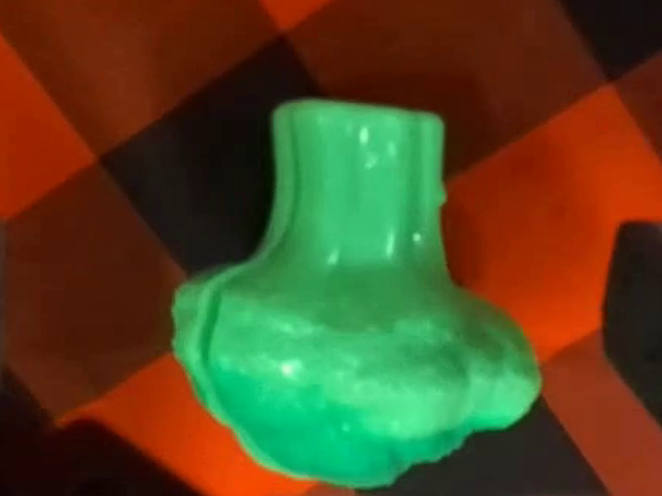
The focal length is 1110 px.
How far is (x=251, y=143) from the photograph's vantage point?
19.7 centimetres

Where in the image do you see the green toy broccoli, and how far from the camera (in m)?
(362, 341), 0.163 m

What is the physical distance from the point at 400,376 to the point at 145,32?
0.072 metres

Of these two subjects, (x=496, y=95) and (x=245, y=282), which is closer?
(x=245, y=282)

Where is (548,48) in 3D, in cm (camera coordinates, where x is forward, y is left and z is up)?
(19.6, -3.6, 3.4)

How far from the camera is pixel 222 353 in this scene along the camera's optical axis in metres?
0.166

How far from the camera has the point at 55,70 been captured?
0.615ft

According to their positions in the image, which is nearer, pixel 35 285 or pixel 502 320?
pixel 502 320

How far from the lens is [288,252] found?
6.78 inches

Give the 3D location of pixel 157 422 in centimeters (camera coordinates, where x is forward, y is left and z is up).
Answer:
(21.7, 3.4, -3.4)

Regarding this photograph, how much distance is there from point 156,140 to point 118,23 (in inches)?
0.88

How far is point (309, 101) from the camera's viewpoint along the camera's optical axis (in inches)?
6.72

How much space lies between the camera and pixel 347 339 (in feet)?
0.535

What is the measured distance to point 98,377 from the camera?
0.212m

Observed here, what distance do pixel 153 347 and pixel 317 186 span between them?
0.058 meters

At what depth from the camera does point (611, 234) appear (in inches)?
8.31

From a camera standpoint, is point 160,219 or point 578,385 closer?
point 160,219

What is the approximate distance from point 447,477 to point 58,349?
0.078m
